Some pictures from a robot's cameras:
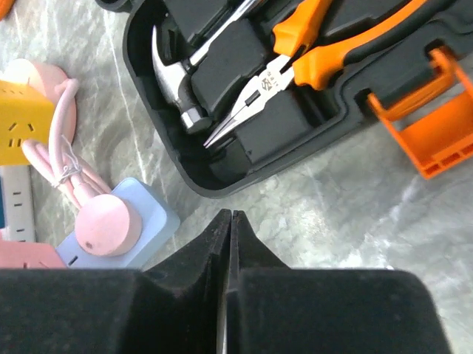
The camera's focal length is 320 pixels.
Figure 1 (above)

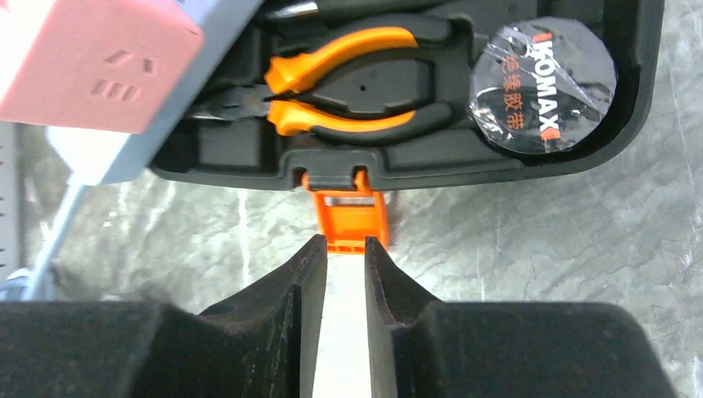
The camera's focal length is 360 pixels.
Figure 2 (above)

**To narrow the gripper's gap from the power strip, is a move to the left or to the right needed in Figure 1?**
left

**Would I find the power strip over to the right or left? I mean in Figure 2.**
left

